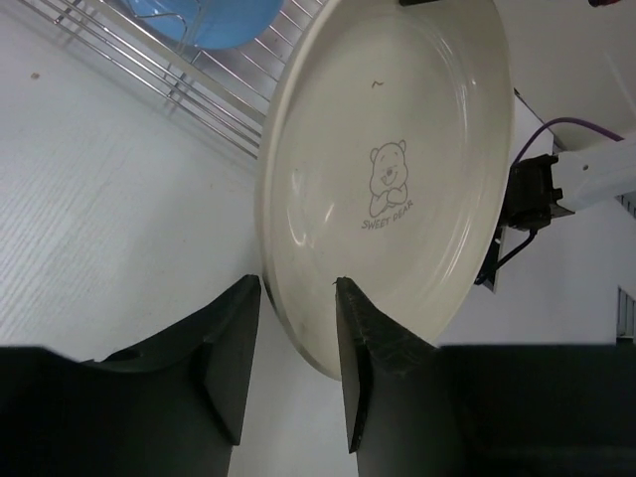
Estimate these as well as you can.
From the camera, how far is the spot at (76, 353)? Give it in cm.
32.3

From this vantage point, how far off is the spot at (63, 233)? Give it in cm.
33.5

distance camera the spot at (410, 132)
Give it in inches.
8.2

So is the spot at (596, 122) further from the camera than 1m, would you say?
no

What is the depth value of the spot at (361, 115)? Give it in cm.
18.0

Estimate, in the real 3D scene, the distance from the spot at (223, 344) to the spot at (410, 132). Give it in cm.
15.9

